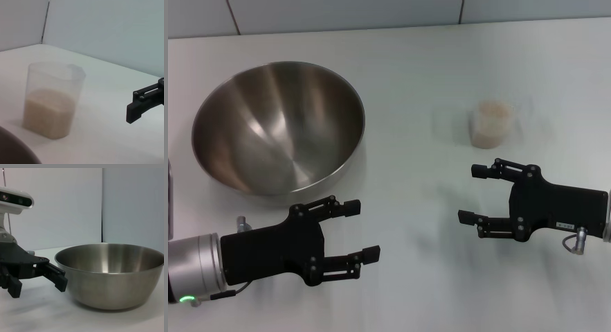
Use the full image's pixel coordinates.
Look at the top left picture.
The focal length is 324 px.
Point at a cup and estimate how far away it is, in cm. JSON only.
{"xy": [51, 99], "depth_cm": 37.4}
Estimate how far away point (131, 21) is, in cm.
80.3
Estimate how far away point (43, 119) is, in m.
0.39
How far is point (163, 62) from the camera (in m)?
0.80
